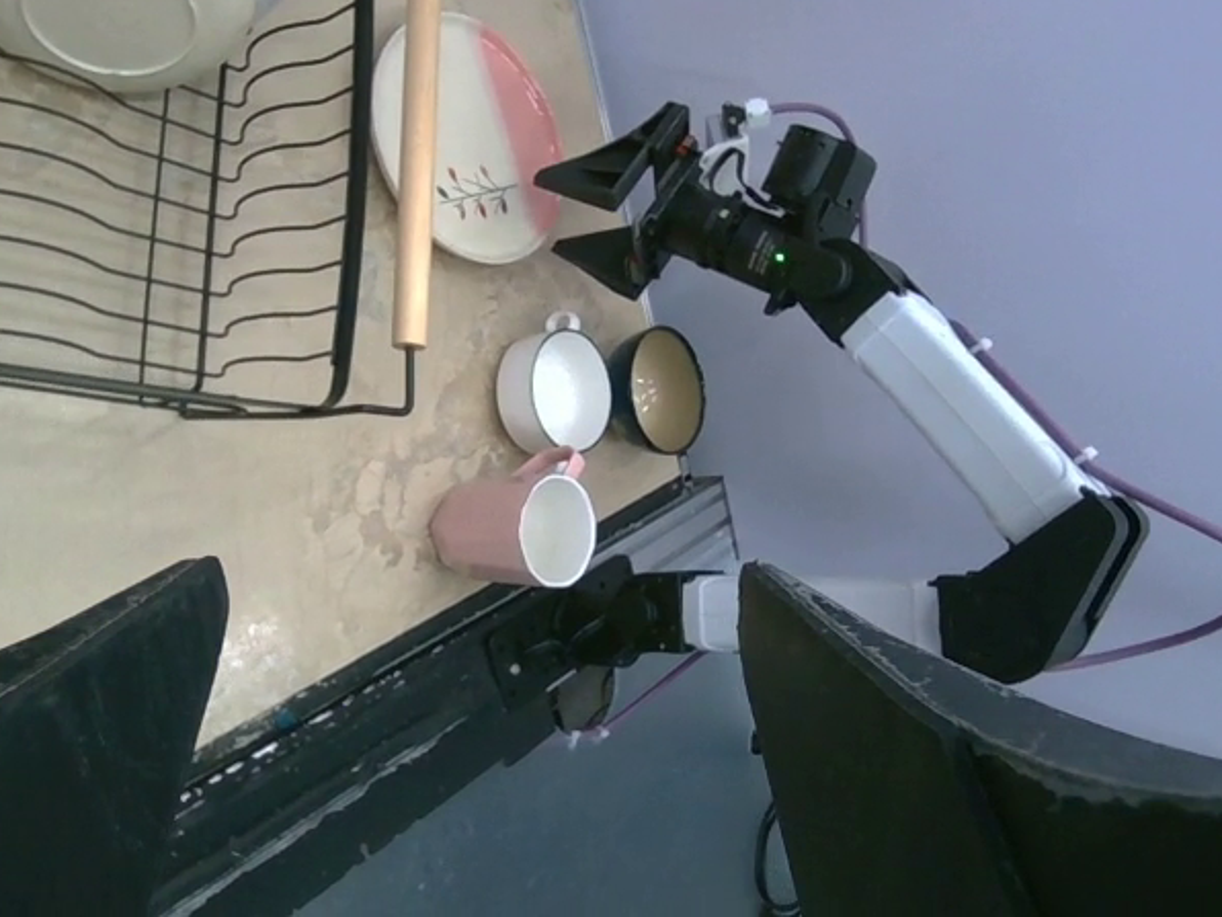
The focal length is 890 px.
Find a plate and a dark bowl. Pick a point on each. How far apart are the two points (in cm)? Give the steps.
Plate: at (495, 214), depth ≈ 75.4 cm
Dark bowl: at (653, 368), depth ≈ 83.4 cm
Offset across the image ≈ 19.3 cm
Depth offset = 83.4 - 75.4 = 8.0 cm
Total distance = √(offset across the image² + depth offset²) = √(19.3² + 8.0²) = 20.9 cm
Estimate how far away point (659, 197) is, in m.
0.689
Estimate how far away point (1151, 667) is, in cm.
75.1
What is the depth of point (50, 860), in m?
0.091
